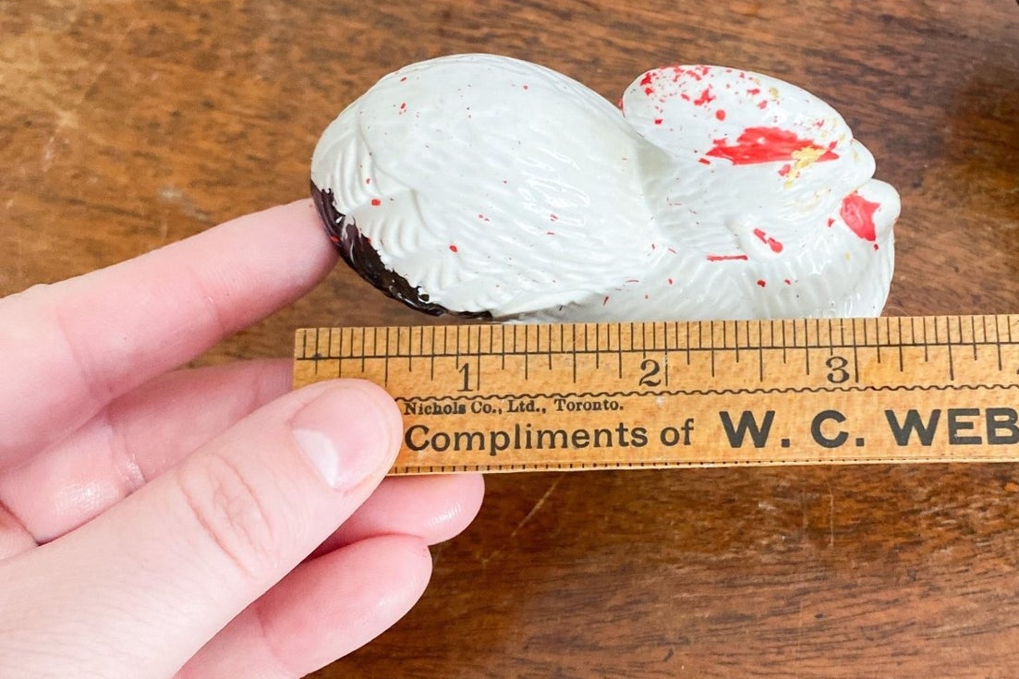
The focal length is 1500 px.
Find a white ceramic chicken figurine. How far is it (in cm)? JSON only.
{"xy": [606, 198], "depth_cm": 20.3}
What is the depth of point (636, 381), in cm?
20.0
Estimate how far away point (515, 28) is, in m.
0.25
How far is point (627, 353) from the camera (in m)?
0.20
